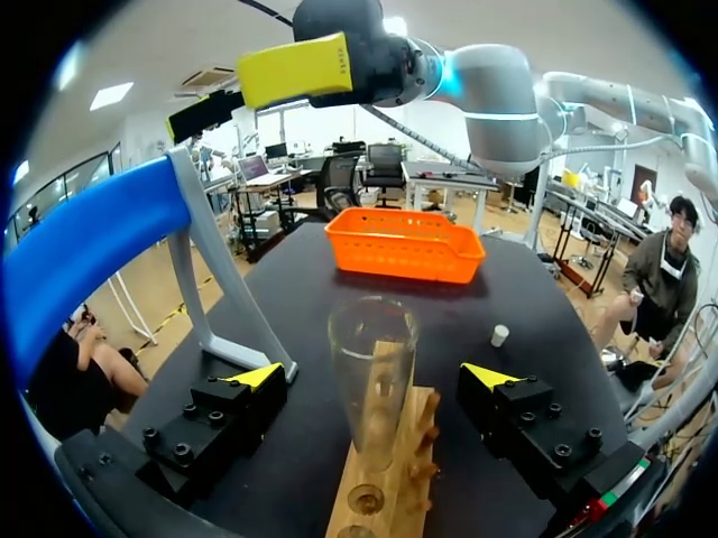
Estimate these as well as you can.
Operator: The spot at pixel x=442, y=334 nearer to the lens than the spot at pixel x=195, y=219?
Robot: Nope.
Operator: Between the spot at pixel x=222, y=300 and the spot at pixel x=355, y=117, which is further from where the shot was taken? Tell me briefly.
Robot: Looks like the spot at pixel x=355, y=117.
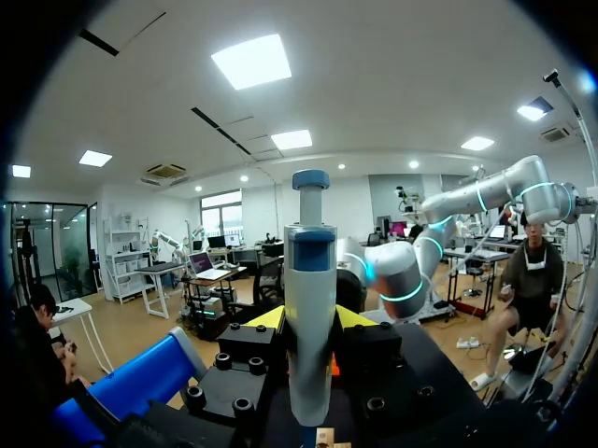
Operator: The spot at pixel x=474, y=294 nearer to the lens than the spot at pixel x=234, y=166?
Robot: Yep.
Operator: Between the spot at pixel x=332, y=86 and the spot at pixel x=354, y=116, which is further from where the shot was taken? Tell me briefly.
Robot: Looks like the spot at pixel x=354, y=116.
